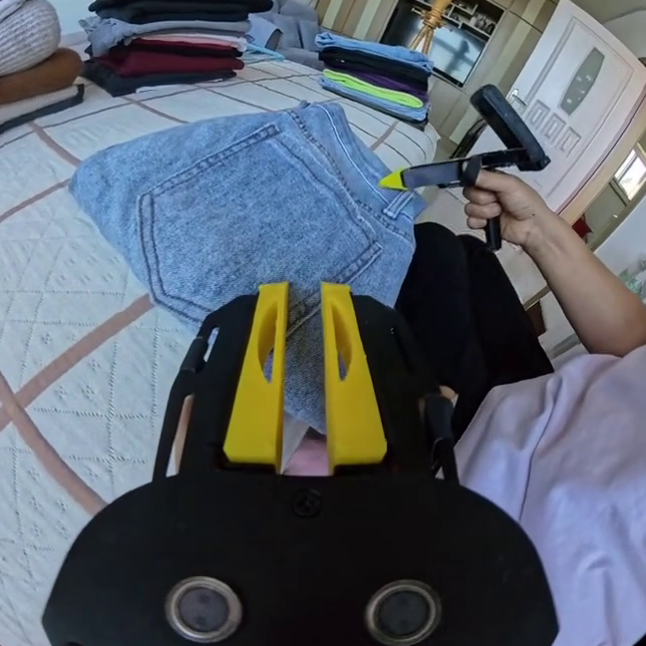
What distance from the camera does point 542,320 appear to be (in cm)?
149.0

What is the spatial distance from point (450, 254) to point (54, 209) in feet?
1.929

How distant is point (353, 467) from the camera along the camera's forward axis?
6.6cm

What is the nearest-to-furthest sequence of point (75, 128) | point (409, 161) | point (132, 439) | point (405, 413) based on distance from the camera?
point (405, 413) → point (132, 439) → point (75, 128) → point (409, 161)

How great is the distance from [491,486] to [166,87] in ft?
2.910

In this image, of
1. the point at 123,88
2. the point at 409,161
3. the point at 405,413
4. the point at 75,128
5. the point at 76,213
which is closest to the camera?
the point at 405,413

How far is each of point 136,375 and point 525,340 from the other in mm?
570

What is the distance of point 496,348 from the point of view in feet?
1.317

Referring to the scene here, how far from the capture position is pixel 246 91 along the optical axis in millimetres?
544

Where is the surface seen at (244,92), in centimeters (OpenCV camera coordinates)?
(-18.7, -58.1, 53.5)

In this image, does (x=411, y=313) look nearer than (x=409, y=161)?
Yes

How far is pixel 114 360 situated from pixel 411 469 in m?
0.197

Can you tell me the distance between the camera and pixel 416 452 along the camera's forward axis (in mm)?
67

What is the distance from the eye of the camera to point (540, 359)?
0.425 meters

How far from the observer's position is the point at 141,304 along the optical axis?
0.192 meters

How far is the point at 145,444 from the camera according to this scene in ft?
0.500

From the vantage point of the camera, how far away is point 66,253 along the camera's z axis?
17.9cm

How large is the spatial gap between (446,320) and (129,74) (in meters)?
0.788

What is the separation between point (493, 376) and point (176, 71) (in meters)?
0.885

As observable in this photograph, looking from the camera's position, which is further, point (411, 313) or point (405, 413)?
point (411, 313)

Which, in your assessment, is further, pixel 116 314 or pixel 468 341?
pixel 468 341

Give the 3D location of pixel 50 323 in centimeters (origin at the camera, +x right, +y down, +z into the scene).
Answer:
(-20.6, 0.7, 14.9)

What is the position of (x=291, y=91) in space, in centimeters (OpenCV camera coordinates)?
(-7.9, -69.0, 65.3)
